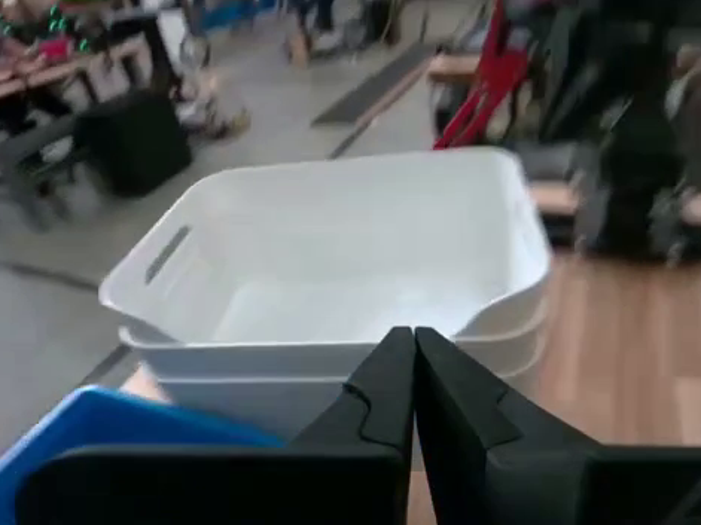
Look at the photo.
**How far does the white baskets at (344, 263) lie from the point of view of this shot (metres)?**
0.33 m

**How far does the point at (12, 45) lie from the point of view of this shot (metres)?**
2.96 m

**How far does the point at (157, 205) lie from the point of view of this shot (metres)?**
3.04 m

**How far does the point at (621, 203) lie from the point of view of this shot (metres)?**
0.59 m

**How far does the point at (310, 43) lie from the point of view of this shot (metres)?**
5.47 m

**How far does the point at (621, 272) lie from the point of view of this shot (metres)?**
0.58 m

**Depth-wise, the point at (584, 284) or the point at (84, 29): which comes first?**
the point at (584, 284)

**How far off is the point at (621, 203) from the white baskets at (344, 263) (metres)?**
0.44 m

